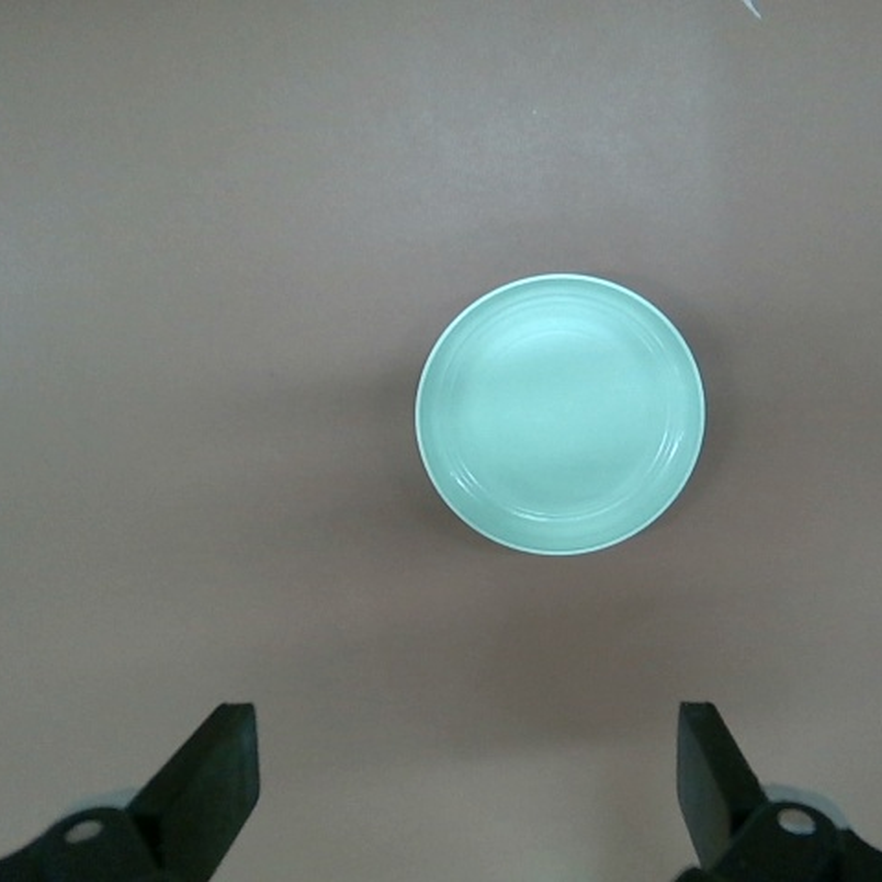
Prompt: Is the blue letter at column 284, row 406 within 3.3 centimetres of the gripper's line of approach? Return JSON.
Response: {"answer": null}

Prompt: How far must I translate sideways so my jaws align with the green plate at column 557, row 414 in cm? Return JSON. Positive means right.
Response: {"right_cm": 4.0}

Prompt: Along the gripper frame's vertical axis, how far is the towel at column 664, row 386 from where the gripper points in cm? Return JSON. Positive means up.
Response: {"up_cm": null}

